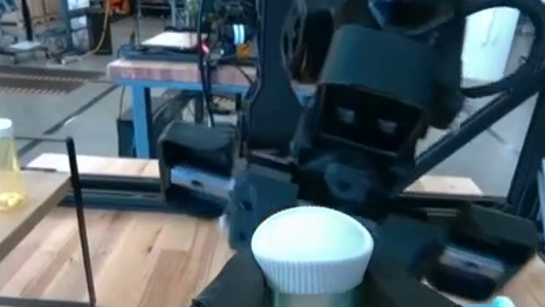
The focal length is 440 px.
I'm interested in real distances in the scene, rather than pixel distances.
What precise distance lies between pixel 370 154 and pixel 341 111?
27 millimetres

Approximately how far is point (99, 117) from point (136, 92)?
2.040 meters

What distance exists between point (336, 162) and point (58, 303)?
358 millimetres

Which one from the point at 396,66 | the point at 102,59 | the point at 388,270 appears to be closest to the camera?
the point at 388,270

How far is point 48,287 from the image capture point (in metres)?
0.459

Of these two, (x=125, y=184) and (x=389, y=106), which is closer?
(x=389, y=106)

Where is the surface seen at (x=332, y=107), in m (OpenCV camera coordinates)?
(0.029, -0.022, 0.216)

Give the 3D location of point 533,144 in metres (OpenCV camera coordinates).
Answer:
(0.338, -0.011, 0.571)

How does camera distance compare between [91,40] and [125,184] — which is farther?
[91,40]

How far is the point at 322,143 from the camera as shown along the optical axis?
0.733ft

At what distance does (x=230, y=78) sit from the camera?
159.0 centimetres

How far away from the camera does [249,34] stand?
1546mm

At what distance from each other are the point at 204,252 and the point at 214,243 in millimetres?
24

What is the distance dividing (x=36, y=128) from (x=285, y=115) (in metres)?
3.105

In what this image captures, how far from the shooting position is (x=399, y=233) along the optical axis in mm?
195

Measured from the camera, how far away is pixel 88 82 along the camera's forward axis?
14.448ft

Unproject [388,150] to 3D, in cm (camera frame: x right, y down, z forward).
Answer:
(5.8, -0.2, 22.3)

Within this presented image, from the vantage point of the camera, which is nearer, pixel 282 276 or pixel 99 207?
pixel 282 276

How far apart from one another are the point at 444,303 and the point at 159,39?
1.970 meters

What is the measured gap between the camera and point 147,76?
160.2 cm

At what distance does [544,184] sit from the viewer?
0.566m

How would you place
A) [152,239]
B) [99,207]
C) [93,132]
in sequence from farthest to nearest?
[93,132]
[99,207]
[152,239]

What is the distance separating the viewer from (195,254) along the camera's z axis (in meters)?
0.529
